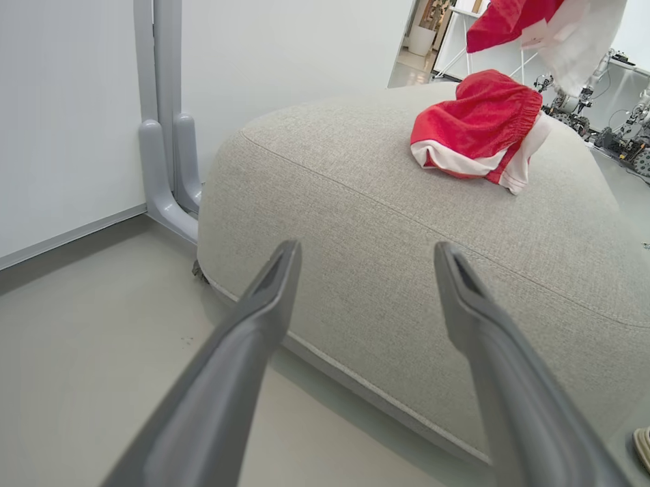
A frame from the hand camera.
- range to the shorts near column 476, row 128 (millimetres): 330
- nearest to cam (the spot at pixel column 265, row 200|the grey seat near column 398, row 224): grey seat near column 398, row 224
- d(the spot at pixel column 173, row 350, the grey seat near column 398, row 224) (millimetres): 396
- distance from the spot at pixel column 296, row 464 to the shorts near column 476, row 128 (millimetres): 456
